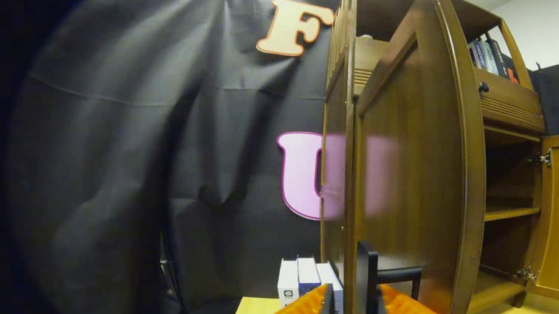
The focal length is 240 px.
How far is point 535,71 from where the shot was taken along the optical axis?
0.676m

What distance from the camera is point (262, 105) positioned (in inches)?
27.58

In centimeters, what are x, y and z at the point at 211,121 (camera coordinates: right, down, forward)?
(-19.2, -11.1, 63.0)

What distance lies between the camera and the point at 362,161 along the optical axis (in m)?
0.302

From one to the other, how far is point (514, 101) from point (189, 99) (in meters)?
0.782

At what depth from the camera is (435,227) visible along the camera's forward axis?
9.7 centimetres

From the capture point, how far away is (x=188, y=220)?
0.536 metres

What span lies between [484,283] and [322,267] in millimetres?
529

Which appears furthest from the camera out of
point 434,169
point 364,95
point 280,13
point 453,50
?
point 280,13

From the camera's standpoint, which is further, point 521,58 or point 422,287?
point 521,58

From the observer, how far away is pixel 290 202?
67.5 centimetres

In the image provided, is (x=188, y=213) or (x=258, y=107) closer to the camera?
(x=188, y=213)

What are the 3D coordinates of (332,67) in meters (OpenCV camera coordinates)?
(0.122, -0.268, 0.566)

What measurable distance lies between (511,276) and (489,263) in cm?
12.0

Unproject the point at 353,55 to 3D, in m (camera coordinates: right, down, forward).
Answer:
(0.111, -0.200, 0.356)

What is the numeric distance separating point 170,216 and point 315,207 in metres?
0.405

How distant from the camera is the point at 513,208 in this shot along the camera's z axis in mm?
345

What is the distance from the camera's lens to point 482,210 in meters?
0.069

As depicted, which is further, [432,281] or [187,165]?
[187,165]

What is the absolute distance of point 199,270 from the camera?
532mm

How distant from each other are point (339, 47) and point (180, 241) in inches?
24.75

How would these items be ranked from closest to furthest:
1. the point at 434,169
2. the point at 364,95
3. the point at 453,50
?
the point at 453,50
the point at 434,169
the point at 364,95

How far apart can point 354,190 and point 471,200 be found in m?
0.251
